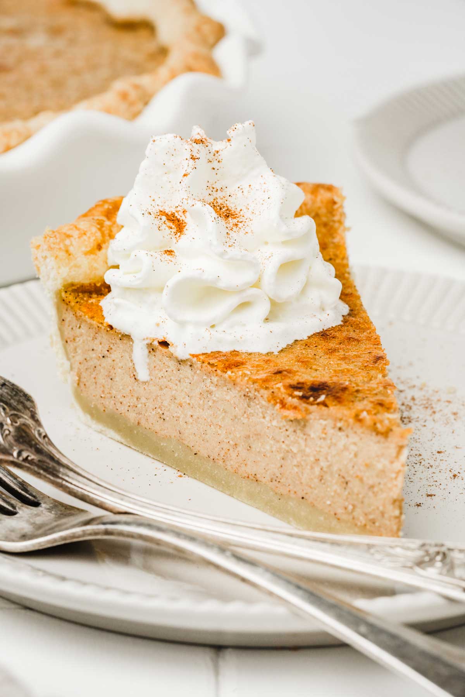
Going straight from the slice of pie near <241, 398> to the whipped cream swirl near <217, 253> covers 4 cm.
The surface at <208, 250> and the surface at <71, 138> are 10 cm apart.
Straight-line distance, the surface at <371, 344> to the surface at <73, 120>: 13 cm.
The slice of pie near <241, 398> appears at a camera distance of 28 cm.
